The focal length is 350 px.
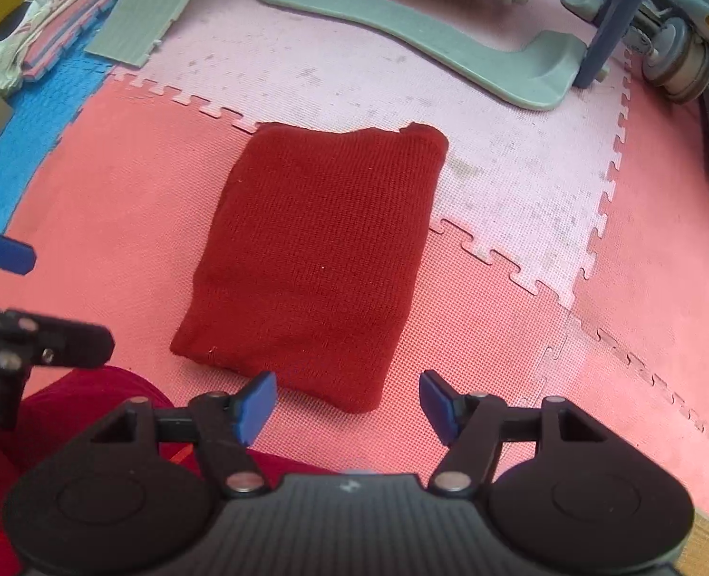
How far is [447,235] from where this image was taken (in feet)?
1.527

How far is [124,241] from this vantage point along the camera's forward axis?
46.0 centimetres

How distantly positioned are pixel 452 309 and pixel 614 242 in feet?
1.054

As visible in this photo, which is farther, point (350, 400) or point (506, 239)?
point (506, 239)

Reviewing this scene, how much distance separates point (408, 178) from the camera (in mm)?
396

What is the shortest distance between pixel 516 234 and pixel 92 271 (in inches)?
25.79

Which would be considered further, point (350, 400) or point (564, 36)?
point (564, 36)

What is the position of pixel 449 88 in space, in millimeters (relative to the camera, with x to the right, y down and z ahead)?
(157, -332, 501)

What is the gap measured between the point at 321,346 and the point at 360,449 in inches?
6.02

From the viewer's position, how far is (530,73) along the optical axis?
483 millimetres

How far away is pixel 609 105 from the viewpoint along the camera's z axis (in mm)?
504

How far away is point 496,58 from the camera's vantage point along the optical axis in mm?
492

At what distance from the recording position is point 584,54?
0.453 meters

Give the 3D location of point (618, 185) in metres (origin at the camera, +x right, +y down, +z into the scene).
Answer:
(0.472, -0.186, 0.479)

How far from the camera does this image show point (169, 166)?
47.9cm

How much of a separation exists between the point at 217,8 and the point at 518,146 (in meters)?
0.675

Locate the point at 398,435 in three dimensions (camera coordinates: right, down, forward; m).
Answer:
(0.057, 0.189, 0.422)

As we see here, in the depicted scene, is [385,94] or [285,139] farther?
[385,94]

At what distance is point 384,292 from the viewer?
0.386m

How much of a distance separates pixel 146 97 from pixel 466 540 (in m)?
0.731

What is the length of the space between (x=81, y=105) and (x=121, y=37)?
18.9 centimetres
